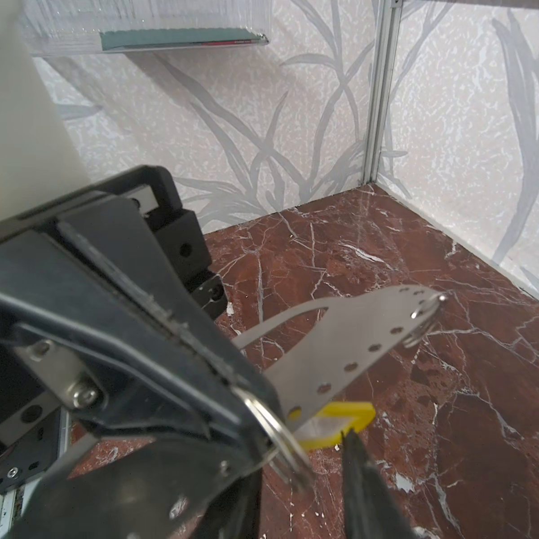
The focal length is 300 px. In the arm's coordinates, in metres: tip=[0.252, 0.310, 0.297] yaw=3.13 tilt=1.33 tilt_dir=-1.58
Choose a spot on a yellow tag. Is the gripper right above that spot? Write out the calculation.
Yellow tag: at (339, 422)
Spot straight below the gripper: below the picture
Offset right in the picture ≈ 0.015 m
Offset up in the picture ≈ 0.004 m
Picture right, in the arm's axes = (cos(yaw), sin(yaw)) = (cos(3.13), sin(3.13)) = (-1.000, 0.012)
Picture up, in the arm's axes = (-sin(yaw), cos(yaw)) = (-0.012, -1.000)
Move = offset right · picture right + offset up · picture up = 0.015 · (-1.000, 0.012) + 0.004 · (-0.012, -1.000) = (-0.015, -0.004) m
New position = tip + move = (0.252, 0.310) + (-0.015, -0.004) = (0.237, 0.306) m
Length of the move = √((-0.015)² + (-0.004)²) = 0.016 m
Lined up (within 0.02 m)? 0.016 < 0.02, so yes
